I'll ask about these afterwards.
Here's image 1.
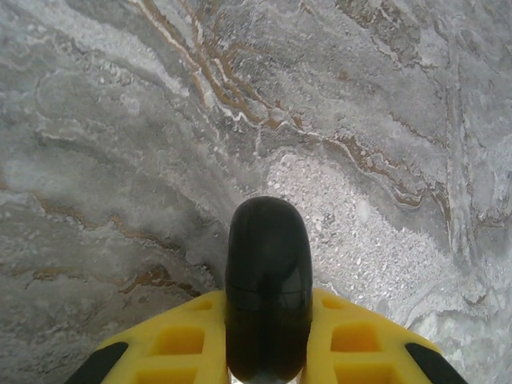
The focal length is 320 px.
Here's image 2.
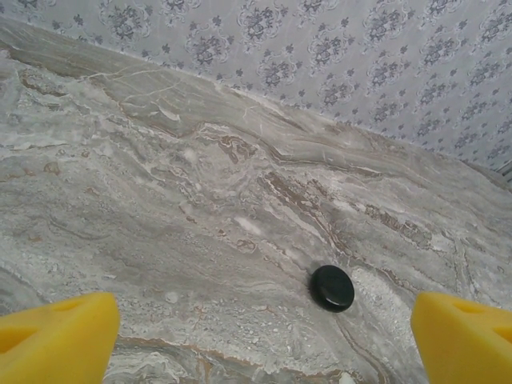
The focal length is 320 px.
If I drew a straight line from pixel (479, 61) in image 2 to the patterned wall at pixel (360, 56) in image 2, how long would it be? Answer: Approximately 0.217 meters.
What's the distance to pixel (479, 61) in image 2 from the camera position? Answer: I'd say 0.532 meters.
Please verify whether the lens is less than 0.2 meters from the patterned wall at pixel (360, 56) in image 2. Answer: no
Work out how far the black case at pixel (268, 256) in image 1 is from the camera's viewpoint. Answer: 0.068 meters or so.
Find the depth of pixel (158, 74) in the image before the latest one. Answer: Its depth is about 0.110 meters.
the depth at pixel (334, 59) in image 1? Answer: Looks like 0.169 meters.
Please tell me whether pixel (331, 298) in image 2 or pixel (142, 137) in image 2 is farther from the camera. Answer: Pixel (142, 137) in image 2 is deeper.
